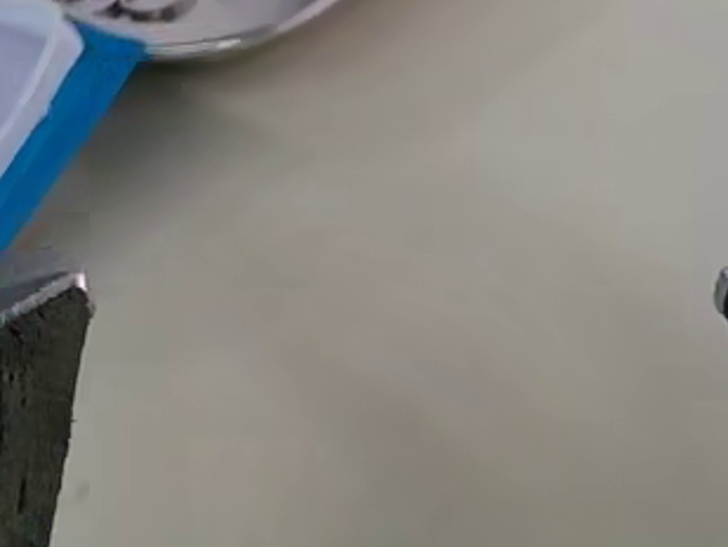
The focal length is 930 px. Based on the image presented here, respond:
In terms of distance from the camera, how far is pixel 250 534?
0.496 ft

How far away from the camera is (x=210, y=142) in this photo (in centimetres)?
22.8

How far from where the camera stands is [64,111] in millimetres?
180

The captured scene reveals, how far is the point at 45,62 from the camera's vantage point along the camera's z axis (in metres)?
0.183

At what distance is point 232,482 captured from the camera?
0.159m

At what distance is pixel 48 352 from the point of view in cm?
8.5

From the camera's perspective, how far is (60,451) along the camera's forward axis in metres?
0.088

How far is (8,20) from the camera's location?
0.639 ft
